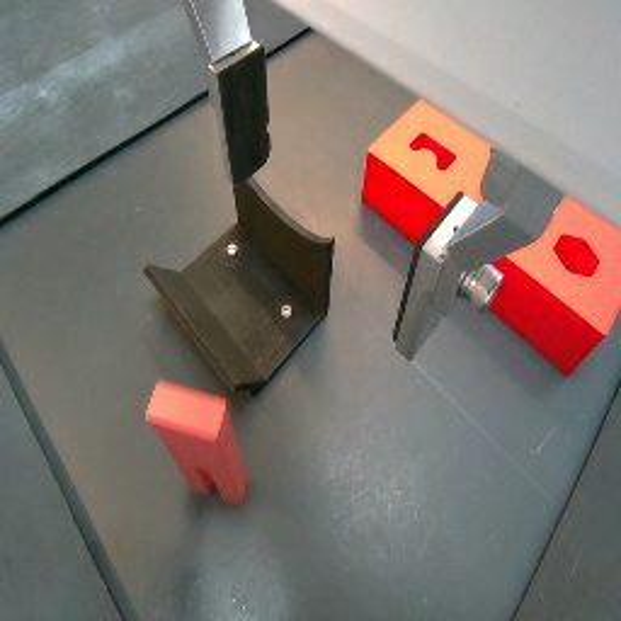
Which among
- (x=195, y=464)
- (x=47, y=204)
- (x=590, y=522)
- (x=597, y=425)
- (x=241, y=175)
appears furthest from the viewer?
(x=47, y=204)

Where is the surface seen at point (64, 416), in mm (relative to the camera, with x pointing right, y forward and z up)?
(-191, 299, -63)

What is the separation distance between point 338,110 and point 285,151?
9.1 cm

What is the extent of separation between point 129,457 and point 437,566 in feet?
0.756

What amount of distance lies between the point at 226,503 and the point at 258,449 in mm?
36

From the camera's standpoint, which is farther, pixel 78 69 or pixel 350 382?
pixel 78 69

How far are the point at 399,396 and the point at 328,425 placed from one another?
0.061 m

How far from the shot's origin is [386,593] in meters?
0.249

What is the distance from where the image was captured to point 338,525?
10.51 inches

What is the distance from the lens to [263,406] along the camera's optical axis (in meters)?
0.305

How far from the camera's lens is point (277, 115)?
47.0 centimetres

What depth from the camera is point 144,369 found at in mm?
318

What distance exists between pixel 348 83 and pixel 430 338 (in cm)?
30.1

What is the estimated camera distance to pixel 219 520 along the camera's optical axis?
26.8 cm

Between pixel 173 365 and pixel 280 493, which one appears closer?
pixel 280 493

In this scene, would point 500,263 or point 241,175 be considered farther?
point 500,263

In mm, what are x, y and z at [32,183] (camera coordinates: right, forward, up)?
(-284, 394, 100)

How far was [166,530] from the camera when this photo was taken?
0.867 feet

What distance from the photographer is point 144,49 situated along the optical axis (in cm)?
44.6

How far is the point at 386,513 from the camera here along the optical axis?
0.270 m

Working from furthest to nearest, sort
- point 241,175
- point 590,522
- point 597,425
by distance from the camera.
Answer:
point 597,425, point 590,522, point 241,175

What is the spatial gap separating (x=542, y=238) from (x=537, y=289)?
0.129 feet

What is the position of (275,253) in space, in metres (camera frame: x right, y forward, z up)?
(-0.026, 0.348, 0.039)
